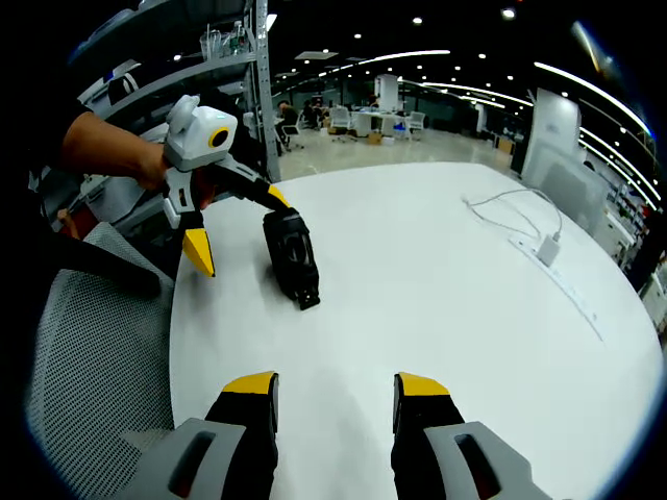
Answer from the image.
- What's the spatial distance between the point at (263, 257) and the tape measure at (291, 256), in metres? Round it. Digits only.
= 0.08
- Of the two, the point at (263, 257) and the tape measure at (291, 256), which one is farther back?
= point at (263, 257)
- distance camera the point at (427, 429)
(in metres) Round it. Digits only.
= 0.05
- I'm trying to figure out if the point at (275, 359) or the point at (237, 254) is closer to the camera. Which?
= point at (275, 359)
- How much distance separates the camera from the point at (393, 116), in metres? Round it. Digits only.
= 3.47
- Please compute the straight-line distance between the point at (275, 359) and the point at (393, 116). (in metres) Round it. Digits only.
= 4.56
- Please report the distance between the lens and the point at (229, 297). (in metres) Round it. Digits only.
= 0.24
